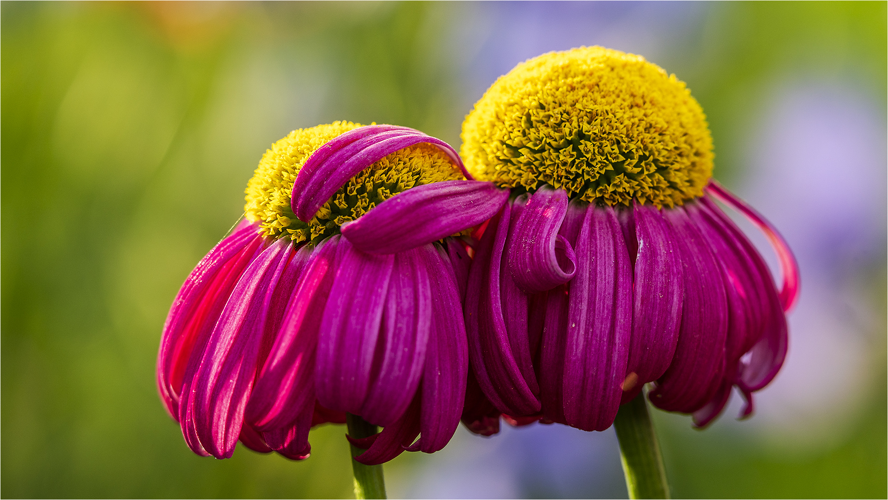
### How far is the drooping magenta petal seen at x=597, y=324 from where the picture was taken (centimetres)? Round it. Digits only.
6

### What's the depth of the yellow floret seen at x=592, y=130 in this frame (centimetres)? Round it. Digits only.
6

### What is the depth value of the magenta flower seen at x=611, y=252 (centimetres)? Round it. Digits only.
6

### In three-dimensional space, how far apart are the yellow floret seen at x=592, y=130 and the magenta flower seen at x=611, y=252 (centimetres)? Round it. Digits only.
1

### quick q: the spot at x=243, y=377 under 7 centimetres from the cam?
yes

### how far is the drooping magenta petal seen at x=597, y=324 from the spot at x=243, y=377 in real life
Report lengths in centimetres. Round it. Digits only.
3

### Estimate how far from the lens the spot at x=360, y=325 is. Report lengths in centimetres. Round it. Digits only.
5

